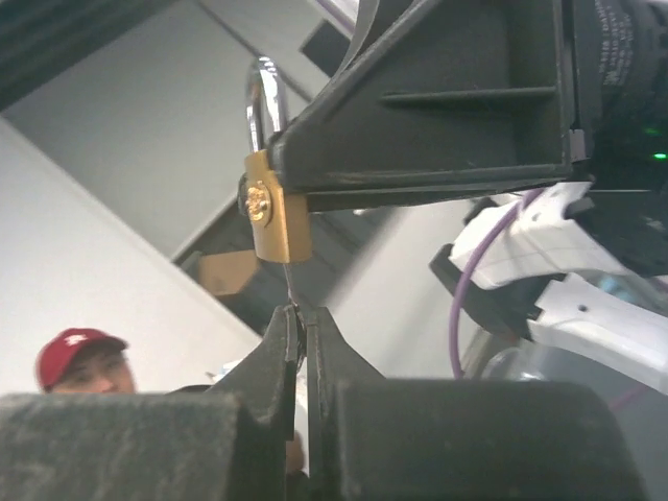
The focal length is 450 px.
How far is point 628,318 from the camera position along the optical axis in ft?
1.29

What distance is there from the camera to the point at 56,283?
6.312ft

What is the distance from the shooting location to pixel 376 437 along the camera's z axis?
3.2 cm

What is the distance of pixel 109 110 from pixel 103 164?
0.34m

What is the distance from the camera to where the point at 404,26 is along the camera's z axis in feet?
0.40

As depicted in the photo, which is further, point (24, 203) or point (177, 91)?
point (177, 91)

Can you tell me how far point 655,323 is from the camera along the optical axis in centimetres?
38.4

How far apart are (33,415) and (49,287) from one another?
2.24 m

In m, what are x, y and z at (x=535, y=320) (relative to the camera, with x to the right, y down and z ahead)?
(0.189, 0.066, 0.433)

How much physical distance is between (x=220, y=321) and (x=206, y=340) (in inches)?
4.39

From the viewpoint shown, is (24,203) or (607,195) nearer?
(607,195)

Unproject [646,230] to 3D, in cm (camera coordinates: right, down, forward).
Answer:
(15.2, -1.0, 22.6)

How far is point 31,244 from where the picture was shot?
1933 mm

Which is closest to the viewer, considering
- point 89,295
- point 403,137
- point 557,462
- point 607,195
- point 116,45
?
point 557,462

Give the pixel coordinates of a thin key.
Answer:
(289, 285)

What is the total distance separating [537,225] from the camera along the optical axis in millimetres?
316

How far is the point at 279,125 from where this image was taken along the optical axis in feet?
0.38

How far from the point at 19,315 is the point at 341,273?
1.49 m
